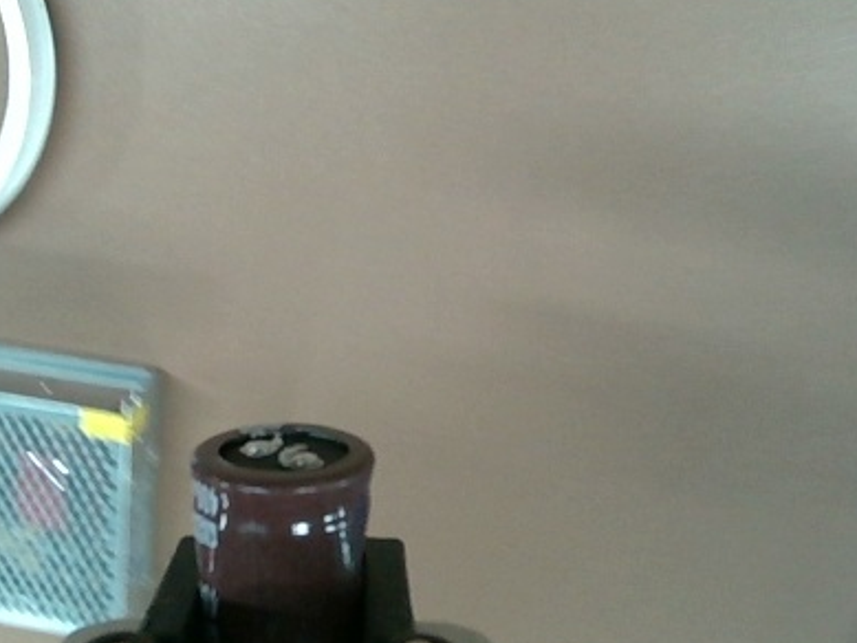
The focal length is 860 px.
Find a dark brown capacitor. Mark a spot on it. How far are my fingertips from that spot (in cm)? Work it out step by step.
Where the fingertips would meet: at (288, 616), depth ≈ 16.4 cm
Dark brown capacitor: at (283, 582), depth ≈ 12.4 cm
Forward = object depth - fingertip depth = 12.4 - 16.4 = -4.0 cm
Right of the fingertips ≈ 0.2 cm
Down from the fingertips ≈ -2.0 cm
Straight-line distance = √(forward² + right² + down²) = √((-4.0)² + 0.2² + (-2.0)²) = 4.5 cm
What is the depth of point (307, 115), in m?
0.330
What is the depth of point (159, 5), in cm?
32.6
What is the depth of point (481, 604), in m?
0.381
